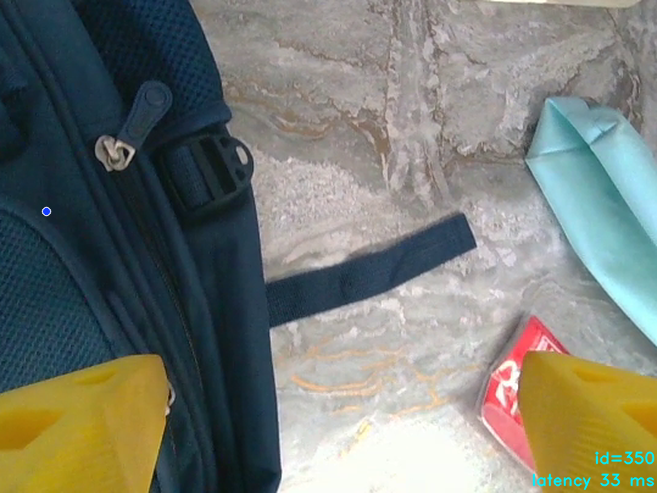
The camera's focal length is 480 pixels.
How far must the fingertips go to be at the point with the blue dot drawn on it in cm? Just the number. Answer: 12.9
